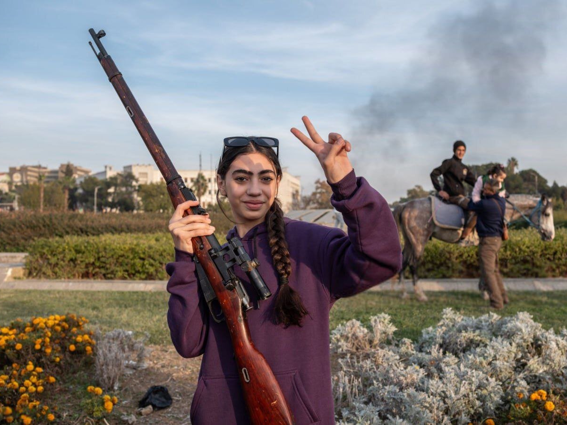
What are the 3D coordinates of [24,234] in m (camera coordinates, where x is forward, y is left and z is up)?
(23.64, 11.03, -0.94)

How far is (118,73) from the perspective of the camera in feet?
9.52

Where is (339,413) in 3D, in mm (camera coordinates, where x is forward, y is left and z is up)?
(4763, -475, -1726)

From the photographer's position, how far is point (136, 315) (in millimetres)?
9652

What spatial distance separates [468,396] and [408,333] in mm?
3189

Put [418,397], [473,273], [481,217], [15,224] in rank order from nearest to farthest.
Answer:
1. [418,397]
2. [481,217]
3. [473,273]
4. [15,224]

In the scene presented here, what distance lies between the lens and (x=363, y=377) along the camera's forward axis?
5412 mm

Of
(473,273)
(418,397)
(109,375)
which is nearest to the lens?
(418,397)

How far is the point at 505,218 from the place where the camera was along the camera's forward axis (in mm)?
10859

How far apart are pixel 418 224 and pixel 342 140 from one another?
9334 millimetres

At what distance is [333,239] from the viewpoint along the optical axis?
2.43 meters

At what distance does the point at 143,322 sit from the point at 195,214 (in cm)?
700

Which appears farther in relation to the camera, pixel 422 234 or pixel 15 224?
pixel 15 224

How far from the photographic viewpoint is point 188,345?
2450mm

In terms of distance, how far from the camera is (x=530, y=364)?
5035 mm

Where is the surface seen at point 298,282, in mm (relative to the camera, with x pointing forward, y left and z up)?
(2395, -66, -300)

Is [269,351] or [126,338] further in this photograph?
[126,338]

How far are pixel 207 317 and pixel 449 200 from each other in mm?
9098

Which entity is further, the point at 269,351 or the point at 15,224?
the point at 15,224

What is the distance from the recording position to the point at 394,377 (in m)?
4.91

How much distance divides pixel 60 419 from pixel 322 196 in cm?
3591

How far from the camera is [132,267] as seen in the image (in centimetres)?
1475

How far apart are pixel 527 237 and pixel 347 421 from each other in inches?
447
